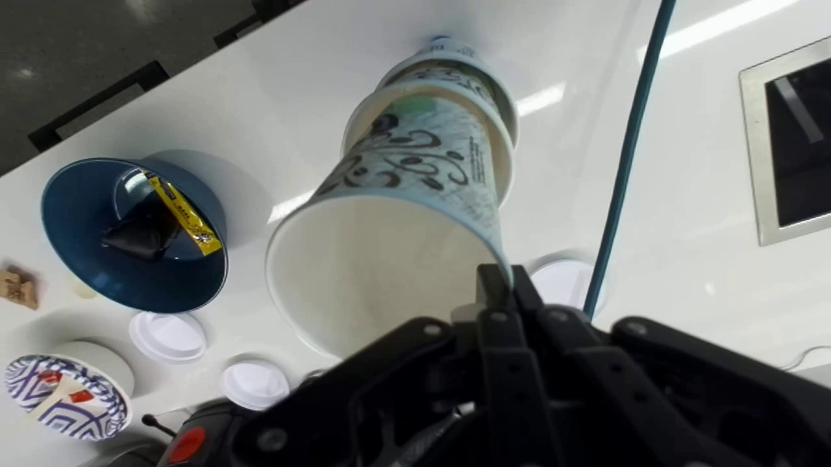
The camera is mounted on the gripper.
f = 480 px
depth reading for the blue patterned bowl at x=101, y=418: 63.1 centimeters
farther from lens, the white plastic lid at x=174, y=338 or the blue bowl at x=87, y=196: the white plastic lid
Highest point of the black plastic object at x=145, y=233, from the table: 6.4 centimeters
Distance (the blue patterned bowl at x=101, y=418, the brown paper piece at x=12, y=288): 19.9 centimeters
